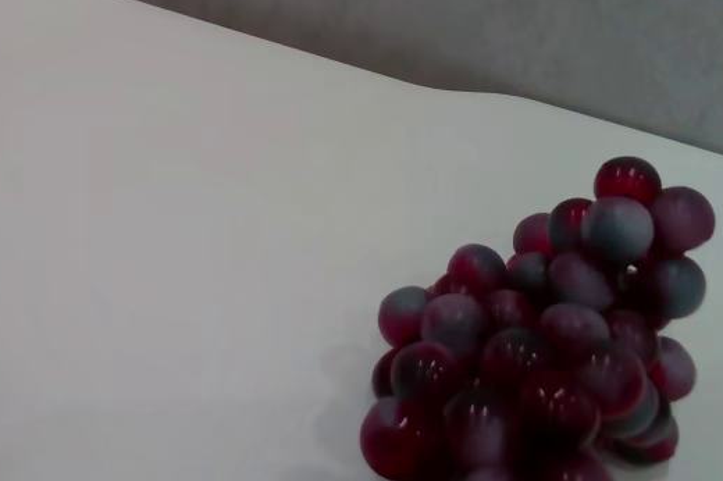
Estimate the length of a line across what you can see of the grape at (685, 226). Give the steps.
Real size ≈ 1.6 cm
Endpoints: (673, 188), (693, 248)
Apparent size = √((693 − 673)² + (248 − 188)²) = 63 px
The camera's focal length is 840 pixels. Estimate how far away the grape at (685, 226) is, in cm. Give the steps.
Depth = focal length × real size ÷ apparent size = 840 × 1.6 ÷ 63 = 21.3 cm
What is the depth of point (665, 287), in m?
0.219
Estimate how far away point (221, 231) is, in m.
0.327
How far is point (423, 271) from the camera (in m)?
0.321
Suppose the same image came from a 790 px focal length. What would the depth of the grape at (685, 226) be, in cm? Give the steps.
Depth = focal length × real size ÷ apparent size = 790 × 1.6 ÷ 63 = 20.1 cm
